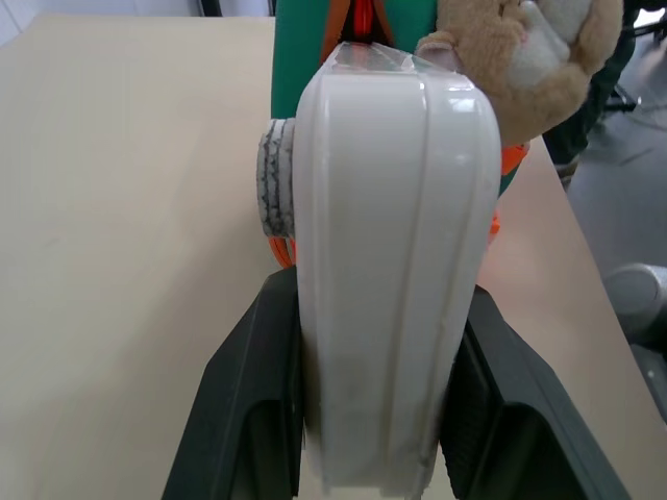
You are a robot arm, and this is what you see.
Along the viewing direction, how far away is the spot at <452, 452> in millimeters?
Answer:
~67mm.
Along the viewing direction, how far away is the spot at <377, 122> in millimeters?
Answer:
~55mm.
Along the viewing direction, how far away is the spot at <425, 439> in millimeters?
Answer:
~69mm.
Along the viewing direction, how far away is the spot at <254, 323> in millimeters?
Answer:
~66mm.
Along the viewing direction, how far away is the spot at <545, 395> in millimeters?
Answer:
~56mm.
Along the viewing direction, how far away is the spot at <297, 350> in millimeters?
Answer:
~63mm.
what's the real distance the spot at <452, 452> to the spot at <298, 226>
In millimeters, please.
Answer:
~45mm.
What distance is the spot at <298, 226> from the camera at in millimeters?
Answer:
~59mm.
